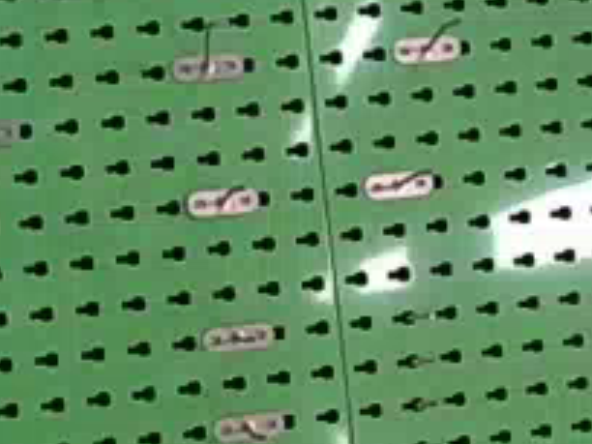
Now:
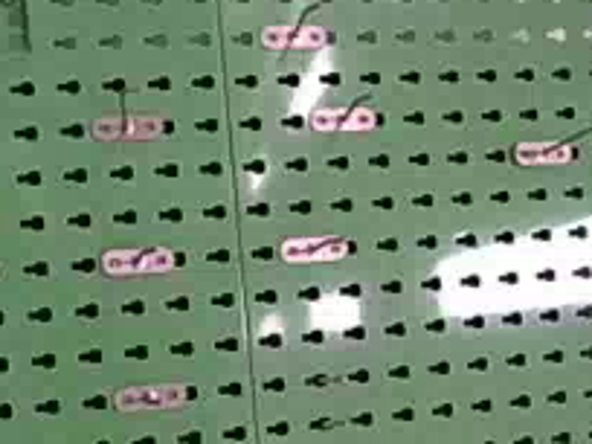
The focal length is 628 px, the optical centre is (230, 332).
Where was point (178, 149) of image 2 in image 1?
[259, 87]
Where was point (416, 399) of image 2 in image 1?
[505, 335]
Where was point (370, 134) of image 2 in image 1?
[454, 64]
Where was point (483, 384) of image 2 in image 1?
[575, 319]
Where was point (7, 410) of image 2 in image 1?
[100, 353]
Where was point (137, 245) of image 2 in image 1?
[221, 186]
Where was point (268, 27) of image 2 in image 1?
out of view
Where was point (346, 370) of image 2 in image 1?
[434, 307]
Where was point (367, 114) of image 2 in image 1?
[451, 43]
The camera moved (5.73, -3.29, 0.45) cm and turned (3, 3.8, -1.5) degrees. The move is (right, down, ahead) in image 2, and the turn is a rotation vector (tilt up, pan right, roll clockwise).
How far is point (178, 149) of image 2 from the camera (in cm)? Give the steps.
In image 1: (259, 87)
Lens distortion: small
Without the rotation = (259, 87) rotated by (-3, -3.8, 1.5) degrees = (223, 125)
Disparity in x = 223 − 178 = 45 px
Pixels from centre = 223 − 230 = -7 px
Depth = (focal length × move right − pixels from centre × move ahead) / disparity = (628 × 5.73 − (-7) × 0.45) / 45 = (3598.44 − (-3.15)) / 45 = 3601.59 / 45 = 80.0 cm
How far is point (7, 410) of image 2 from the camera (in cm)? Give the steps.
In image 1: (100, 353)
Lens distortion: small
Without the rotation = (100, 353) rotated by (-3, -3.8, 1.5) degrees = (54, 383)
Disparity in x = 54 − 7 = 47 px
Pixels from centre = 54 − 230 = -176 px
Depth = (focal length × move right − pixels from centre × move ahead) / disparity = (628 × 5.73 − (-176) × 0.45) / 47 = (3598.44 − (-79.2)) / 47 = 3677.64 / 47 = 78.2 cm
